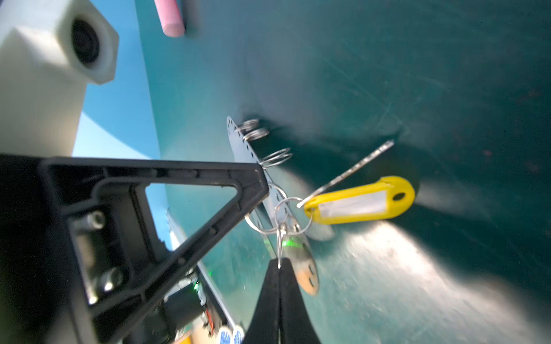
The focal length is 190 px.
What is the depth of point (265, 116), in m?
0.16
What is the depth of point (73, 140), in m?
0.10
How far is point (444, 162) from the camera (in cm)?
7.6
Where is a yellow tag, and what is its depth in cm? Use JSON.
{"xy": [377, 201], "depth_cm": 8.5}
